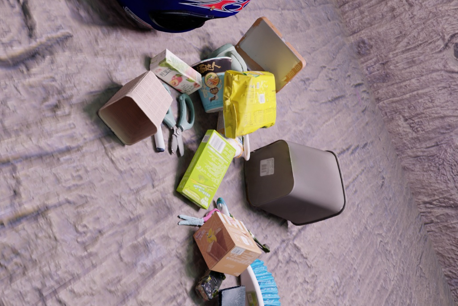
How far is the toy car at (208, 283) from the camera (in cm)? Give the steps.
Opposite edges: (218, 272), (204, 300)
Real size ≈ 6.4 cm
Size in the image = √((218 − 204)² + (300 − 272)²) = 31 px
Focal length ≈ 410 px
Depth = focal length × real size / size in the image = 410 × 6.4 / 31 = 84.6 cm
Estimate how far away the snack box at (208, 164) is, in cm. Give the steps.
Opposite edges: (229, 138), (192, 202)
Real size ≈ 16.2 cm
Size in the image = √((229 − 192)² + (202 − 138)²) = 74 px
Depth = focal length × real size / size in the image = 410 × 16.2 / 74 = 89.8 cm
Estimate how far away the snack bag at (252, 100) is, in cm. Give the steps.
Opposite edges: (234, 70), (234, 138)
Real size ≈ 17.0 cm
Size in the image = 138 − 70 = 68 px
Depth = focal length × real size / size in the image = 410 × 17.0 / 68 = 102.5 cm
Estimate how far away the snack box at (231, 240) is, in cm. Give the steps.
Opposite edges: (204, 223), (246, 268)
Real size ≈ 12.9 cm
Size in the image = √((246 − 204)² + (268 − 223)²) = 62 px
Depth = focal length × real size / size in the image = 410 × 12.9 / 62 = 85.3 cm
